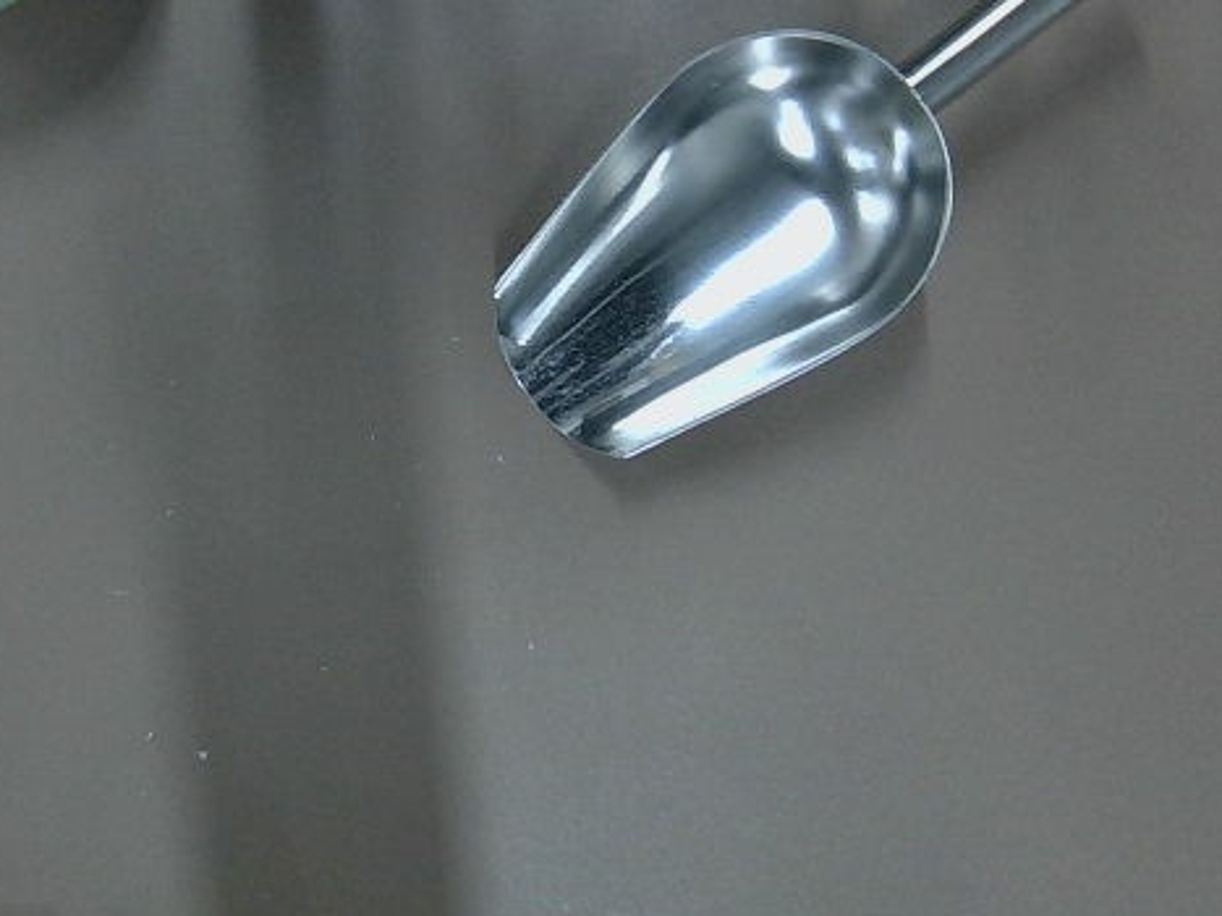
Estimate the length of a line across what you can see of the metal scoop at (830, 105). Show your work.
Physical span ~ 7.8 cm
Endpoints: (759, 34), (946, 221)
Span in the image = sqrt((946 - 759)**2 + (221 - 34)**2) = 264 px
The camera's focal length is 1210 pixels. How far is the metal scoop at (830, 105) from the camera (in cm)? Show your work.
Depth = focal length * physical span / span in the image = 1210 * 7.8 / 264 = 35.8 cm
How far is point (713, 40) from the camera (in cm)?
40.2
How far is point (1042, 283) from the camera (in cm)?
39.1
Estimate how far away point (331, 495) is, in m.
0.41
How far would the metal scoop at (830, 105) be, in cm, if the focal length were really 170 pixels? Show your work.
Depth = focal length * physical span / span in the image = 170 * 7.8 / 264 = 5.0 cm
